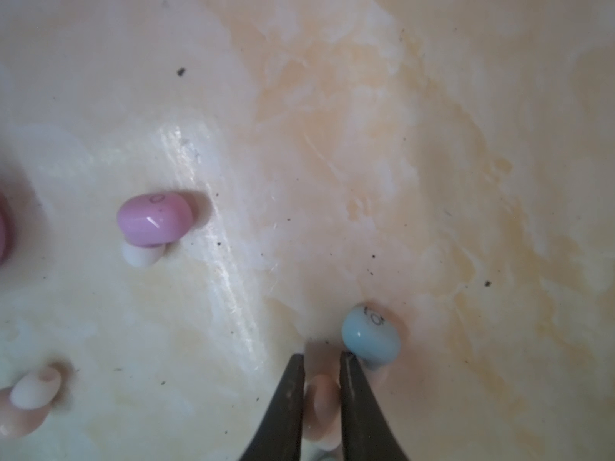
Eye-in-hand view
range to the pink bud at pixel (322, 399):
0.09m
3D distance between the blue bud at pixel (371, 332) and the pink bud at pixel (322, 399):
0.03m
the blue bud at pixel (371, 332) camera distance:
0.09m
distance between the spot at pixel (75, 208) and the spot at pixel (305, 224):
0.08m
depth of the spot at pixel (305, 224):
0.09m
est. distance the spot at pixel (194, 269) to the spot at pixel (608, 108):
0.16m
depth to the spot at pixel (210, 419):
0.11m
